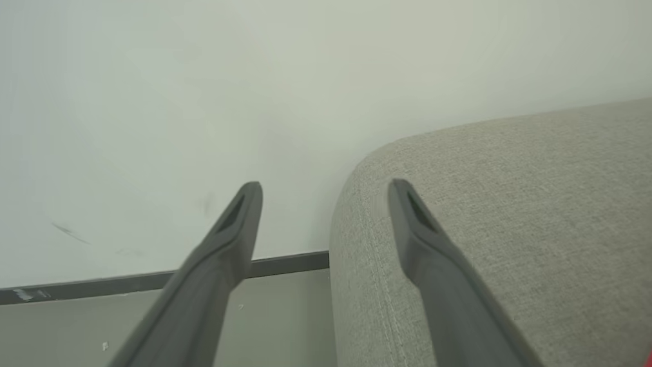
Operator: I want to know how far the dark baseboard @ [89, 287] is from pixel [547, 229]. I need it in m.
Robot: Roughly 0.749 metres.
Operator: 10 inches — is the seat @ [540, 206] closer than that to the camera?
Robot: Yes.
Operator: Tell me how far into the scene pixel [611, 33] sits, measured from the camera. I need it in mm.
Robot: It's about 374 millimetres away.
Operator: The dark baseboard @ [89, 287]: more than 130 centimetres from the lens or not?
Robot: No.
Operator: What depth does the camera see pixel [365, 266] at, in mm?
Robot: About 229 millimetres from the camera.
